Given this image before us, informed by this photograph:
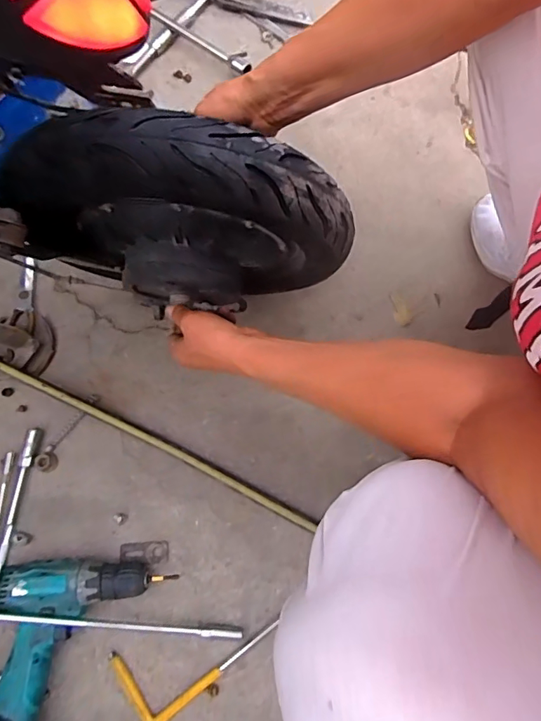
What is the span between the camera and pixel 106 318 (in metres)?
0.70

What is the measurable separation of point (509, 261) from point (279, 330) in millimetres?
320

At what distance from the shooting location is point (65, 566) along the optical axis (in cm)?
56.3

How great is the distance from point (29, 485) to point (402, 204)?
2.213 ft

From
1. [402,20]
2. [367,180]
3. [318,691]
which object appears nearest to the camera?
[318,691]

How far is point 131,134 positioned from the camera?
35.2 centimetres

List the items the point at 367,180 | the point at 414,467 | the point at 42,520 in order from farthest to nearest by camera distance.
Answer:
the point at 367,180 → the point at 42,520 → the point at 414,467

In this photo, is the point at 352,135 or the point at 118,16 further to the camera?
the point at 352,135

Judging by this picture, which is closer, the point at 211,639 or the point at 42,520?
the point at 211,639

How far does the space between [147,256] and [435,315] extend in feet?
1.35

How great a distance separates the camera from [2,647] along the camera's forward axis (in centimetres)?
58.5

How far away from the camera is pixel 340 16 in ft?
1.26

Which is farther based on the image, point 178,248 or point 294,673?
point 178,248

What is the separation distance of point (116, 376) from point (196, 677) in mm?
396

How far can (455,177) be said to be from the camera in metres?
0.74

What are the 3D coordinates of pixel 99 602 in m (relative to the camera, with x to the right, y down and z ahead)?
(-0.206, 0.292, 0.571)

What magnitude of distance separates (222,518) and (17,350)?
370 millimetres

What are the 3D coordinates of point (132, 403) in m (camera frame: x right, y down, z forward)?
(-0.193, 0.060, 0.665)

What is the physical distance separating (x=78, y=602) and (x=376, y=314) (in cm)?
52.7

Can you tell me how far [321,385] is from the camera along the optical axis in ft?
1.19

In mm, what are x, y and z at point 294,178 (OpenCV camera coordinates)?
(20, -149, 386)

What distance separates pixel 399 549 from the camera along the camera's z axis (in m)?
0.21

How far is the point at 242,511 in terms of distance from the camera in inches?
24.30
